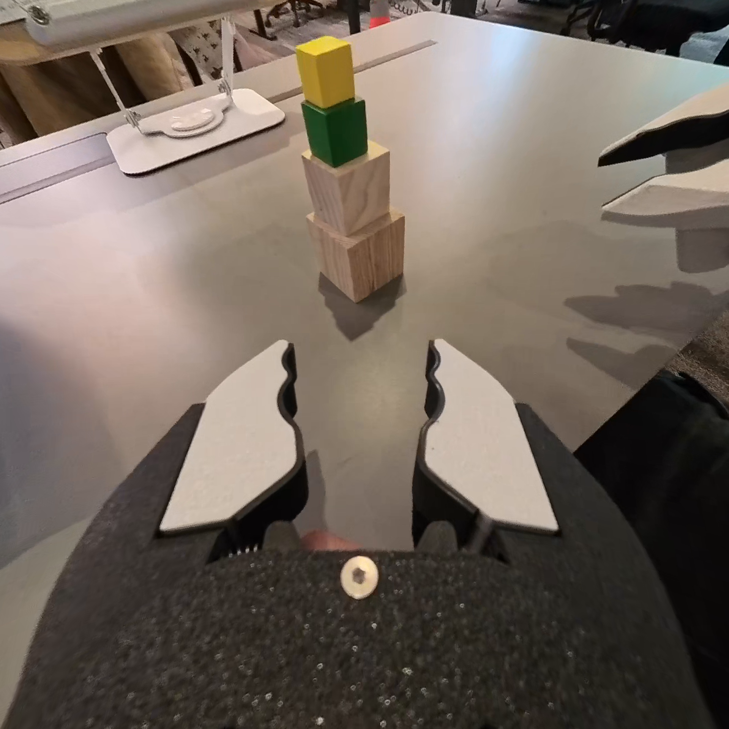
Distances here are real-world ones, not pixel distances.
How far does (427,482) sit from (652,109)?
535 mm

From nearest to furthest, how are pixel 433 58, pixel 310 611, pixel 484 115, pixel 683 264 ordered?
pixel 310 611 < pixel 683 264 < pixel 484 115 < pixel 433 58

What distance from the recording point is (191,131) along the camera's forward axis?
41.0cm

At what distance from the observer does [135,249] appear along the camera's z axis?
299 millimetres

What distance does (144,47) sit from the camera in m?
1.069

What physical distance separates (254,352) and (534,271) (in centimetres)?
22.3

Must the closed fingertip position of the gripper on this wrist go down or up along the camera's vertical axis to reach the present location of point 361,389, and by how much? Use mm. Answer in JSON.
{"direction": "down", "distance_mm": 26}

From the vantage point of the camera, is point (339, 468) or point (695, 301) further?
point (695, 301)

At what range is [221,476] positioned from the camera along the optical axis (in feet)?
0.227

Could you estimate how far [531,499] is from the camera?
0.212 feet

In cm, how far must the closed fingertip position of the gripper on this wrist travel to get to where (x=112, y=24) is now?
39.5

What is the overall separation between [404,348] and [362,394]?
4.5cm

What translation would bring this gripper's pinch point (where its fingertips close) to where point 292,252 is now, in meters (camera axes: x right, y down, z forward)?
(-0.064, -0.091, 0.133)

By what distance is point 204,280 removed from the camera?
26.7 centimetres

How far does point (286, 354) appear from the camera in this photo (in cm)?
11.3

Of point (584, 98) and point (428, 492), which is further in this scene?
point (584, 98)

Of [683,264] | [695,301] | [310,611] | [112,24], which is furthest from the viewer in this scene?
[112,24]

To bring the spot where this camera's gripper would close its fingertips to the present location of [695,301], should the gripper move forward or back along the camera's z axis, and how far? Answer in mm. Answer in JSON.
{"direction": "forward", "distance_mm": 69}

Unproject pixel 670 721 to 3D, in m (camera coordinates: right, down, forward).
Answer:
(0.039, 0.046, 0.039)

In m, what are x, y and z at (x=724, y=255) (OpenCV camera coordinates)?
(0.184, -0.055, 0.156)

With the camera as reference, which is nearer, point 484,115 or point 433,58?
point 484,115

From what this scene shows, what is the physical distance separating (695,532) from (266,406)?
347 millimetres

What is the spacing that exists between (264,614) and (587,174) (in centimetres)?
41.0

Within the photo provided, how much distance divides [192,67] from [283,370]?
2.787 meters

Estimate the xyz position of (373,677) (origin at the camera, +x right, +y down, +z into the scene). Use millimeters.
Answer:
(1, 40, 40)

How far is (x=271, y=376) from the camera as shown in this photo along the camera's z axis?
10.1 cm

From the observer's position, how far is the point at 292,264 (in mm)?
269
